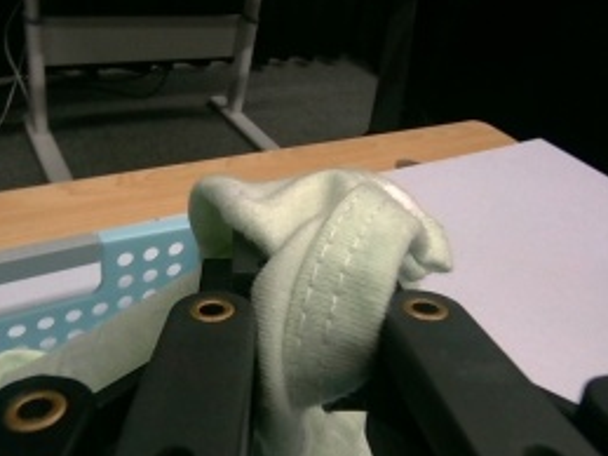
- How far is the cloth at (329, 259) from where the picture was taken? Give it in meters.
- 0.081m
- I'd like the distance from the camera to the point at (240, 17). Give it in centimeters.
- 191.1cm
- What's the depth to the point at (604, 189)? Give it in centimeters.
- 69.6cm
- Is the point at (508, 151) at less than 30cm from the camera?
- nope
